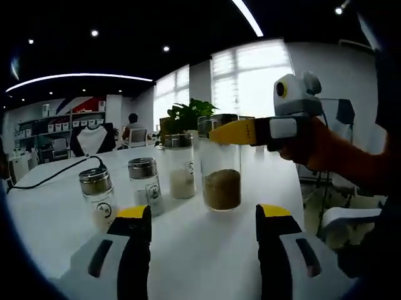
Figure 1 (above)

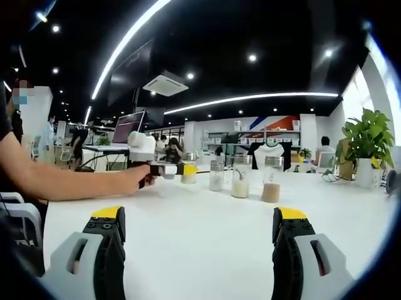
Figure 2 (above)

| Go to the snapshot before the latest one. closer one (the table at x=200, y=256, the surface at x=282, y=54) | The table at x=200, y=256 |
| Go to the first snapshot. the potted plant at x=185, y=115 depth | 2.9 feet |
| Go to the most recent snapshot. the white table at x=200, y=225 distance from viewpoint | 0.7 feet |
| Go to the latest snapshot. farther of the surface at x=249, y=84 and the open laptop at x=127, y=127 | The surface at x=249, y=84 |
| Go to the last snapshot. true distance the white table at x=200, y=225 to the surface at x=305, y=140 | 16.8 feet |
